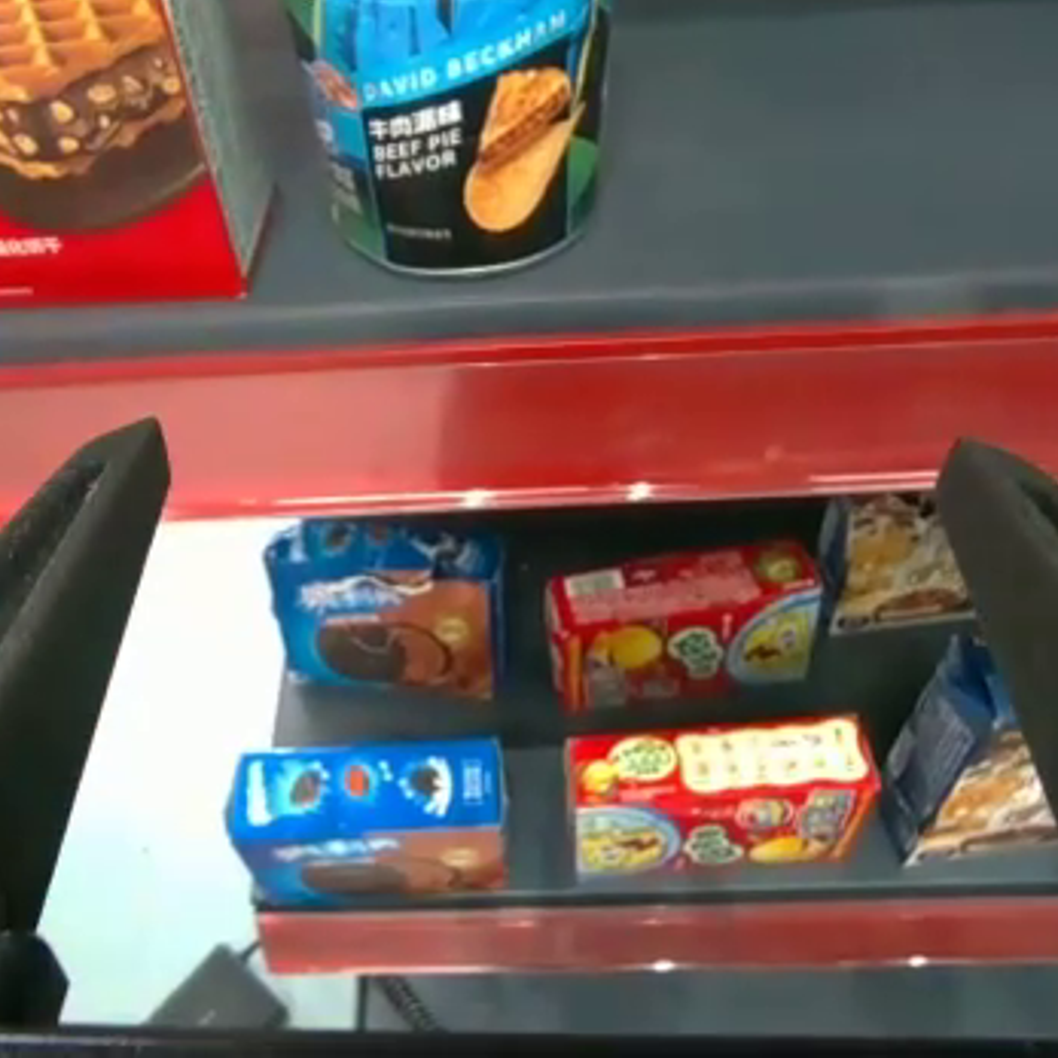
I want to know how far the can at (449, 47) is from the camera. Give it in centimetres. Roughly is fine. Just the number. 19
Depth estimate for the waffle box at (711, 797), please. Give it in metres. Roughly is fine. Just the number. 0.46
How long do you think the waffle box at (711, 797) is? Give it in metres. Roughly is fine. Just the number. 0.15
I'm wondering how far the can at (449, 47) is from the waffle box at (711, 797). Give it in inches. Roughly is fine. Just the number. 15
